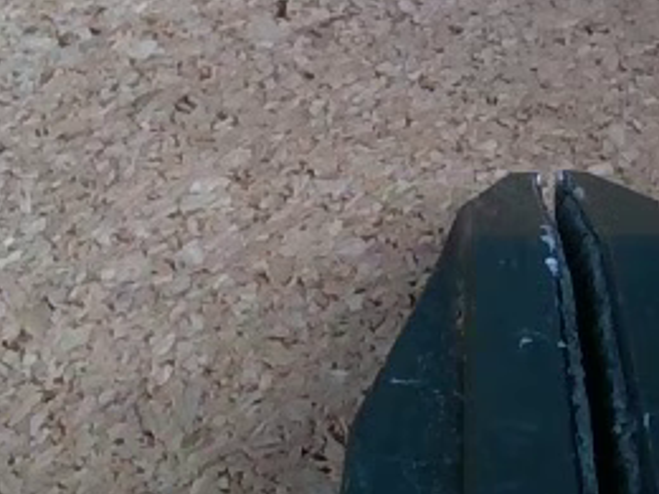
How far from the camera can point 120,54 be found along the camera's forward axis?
121 mm

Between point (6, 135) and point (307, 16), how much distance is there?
0.038 metres

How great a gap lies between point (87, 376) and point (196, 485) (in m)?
0.015

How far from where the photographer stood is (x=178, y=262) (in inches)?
4.16

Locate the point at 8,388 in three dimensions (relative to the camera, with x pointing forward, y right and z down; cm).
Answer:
(9.9, -2.9, 1.3)

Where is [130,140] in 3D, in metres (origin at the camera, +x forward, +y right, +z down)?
(0.114, -0.022, -0.012)

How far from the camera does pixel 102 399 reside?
98mm

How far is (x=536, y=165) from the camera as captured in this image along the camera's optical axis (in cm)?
11.1

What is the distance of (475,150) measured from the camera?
112 millimetres

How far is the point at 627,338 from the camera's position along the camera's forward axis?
69 millimetres

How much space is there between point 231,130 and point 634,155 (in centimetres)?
4.6

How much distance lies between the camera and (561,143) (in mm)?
113

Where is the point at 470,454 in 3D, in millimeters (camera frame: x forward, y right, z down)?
(64, 9, 13)

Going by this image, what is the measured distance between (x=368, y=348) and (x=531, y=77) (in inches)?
1.61

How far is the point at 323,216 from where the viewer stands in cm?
10.8

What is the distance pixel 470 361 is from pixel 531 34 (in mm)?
64

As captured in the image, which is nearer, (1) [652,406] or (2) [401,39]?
(1) [652,406]

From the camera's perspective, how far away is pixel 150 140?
0.114 metres

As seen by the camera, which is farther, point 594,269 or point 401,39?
point 401,39

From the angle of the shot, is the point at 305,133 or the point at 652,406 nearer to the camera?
the point at 652,406
